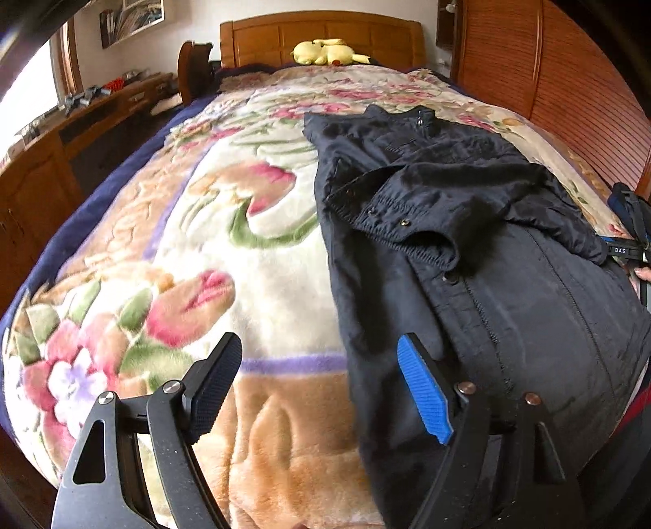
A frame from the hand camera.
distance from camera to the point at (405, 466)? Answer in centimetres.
9.2 centimetres or so.
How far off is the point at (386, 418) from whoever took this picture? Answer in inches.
Somewhere near 4.3 inches.
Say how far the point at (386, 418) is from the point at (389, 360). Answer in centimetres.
The distance is about 3.4 centimetres.
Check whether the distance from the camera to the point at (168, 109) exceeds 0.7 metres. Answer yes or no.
yes
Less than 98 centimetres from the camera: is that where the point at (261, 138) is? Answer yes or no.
yes
